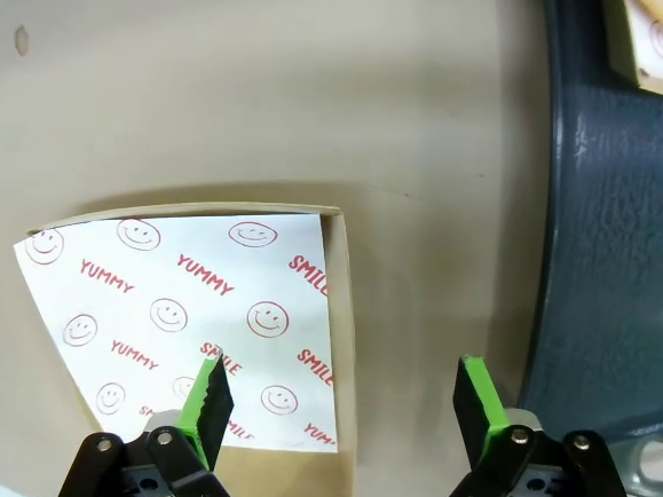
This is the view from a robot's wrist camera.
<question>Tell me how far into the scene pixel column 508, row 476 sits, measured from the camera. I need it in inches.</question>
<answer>2.8 inches.</answer>
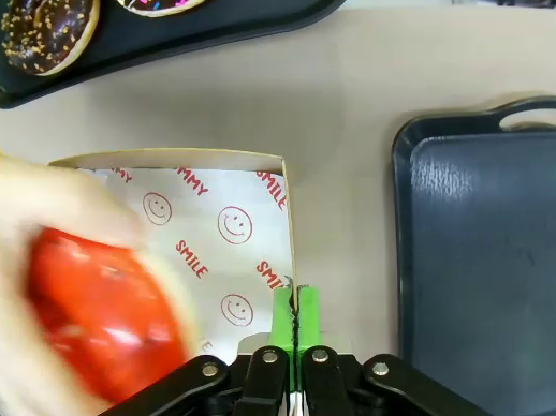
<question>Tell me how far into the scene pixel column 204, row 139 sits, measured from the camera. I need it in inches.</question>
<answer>13.9 inches.</answer>
